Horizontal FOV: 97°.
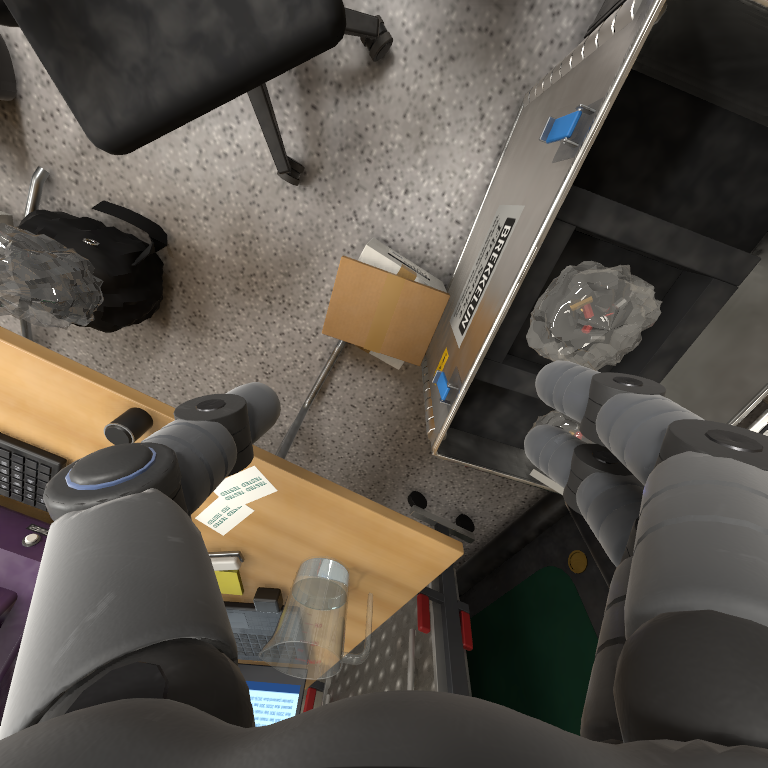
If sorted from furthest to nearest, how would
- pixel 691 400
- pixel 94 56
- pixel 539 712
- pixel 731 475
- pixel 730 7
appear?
pixel 539 712, pixel 691 400, pixel 94 56, pixel 730 7, pixel 731 475

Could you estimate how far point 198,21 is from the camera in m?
0.470

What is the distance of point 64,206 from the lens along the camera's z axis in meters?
1.053

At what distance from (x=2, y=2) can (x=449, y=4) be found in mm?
844

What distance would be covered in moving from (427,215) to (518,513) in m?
1.324

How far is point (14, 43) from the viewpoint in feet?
2.867

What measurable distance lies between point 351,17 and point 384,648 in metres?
1.902

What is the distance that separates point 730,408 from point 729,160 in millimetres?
467

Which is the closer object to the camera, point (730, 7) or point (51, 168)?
point (730, 7)

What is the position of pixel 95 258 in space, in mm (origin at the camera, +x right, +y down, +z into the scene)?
(-783, -340, 918)

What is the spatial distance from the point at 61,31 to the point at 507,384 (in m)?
0.900

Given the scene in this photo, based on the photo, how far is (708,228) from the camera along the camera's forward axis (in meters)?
0.688

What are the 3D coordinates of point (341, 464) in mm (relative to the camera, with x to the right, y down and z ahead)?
(-187, 353, 1485)

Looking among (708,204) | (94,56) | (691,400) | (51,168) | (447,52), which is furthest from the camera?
(51,168)

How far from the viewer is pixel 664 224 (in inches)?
21.34

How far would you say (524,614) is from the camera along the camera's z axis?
52.27 inches

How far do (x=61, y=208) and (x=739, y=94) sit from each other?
1.667m

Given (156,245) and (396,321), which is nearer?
(396,321)

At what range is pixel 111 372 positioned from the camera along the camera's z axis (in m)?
1.333

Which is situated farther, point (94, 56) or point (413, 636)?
point (413, 636)

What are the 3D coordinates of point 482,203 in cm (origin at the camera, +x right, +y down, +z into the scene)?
(28.1, -51.5, 96.6)

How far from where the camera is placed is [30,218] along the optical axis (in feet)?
3.028

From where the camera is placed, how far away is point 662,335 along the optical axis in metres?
0.641
